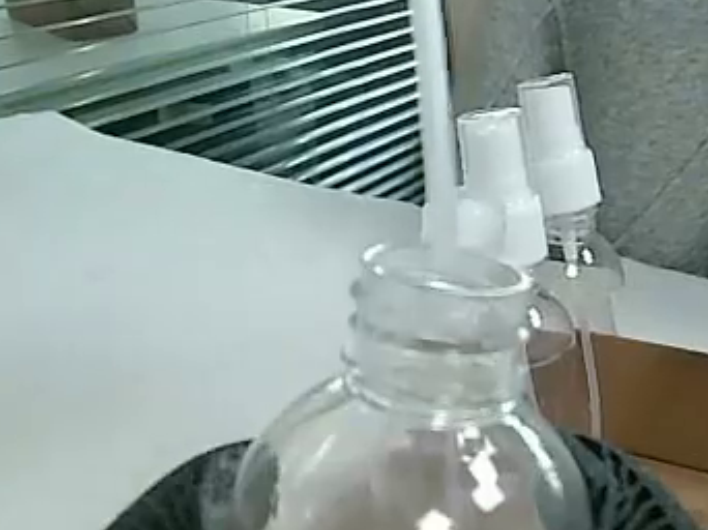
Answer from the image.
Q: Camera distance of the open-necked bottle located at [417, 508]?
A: ~10.8 cm
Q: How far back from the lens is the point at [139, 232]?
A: ~64.1 cm
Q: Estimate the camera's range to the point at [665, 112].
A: ~54.6 cm
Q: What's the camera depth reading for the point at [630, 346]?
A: ~38.5 cm
